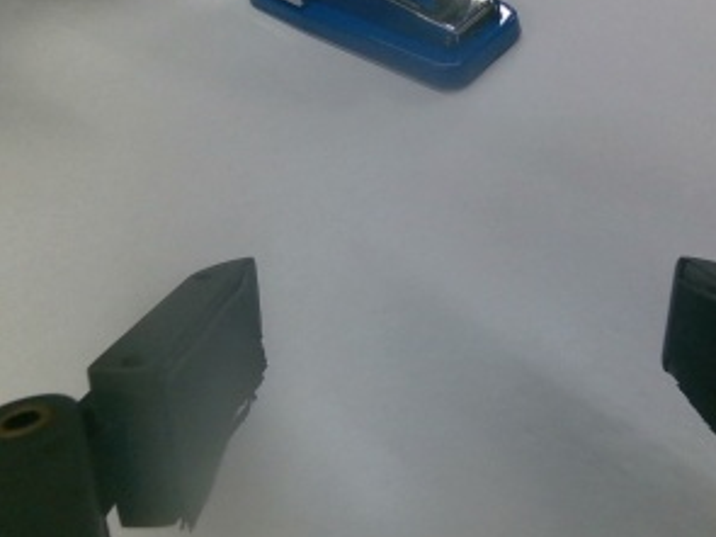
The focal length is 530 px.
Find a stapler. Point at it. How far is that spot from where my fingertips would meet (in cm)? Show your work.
Where the fingertips would meet: at (455, 283), depth ≈ 11.2 cm
Stapler: at (387, 8), depth ≈ 21.1 cm
Ahead = object depth − fingertip depth = 21.1 − 11.2 = 9.9 cm
Right of the fingertips ≈ -2.0 cm
Down from the fingertips ≈ -10.4 cm
Distance = √(ahead² + right² + down²) = √(9.9² + (-2.0)² + (-10.4)²) = 14.5 cm
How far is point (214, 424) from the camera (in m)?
0.076
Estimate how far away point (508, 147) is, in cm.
18.7
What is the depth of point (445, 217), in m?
0.173
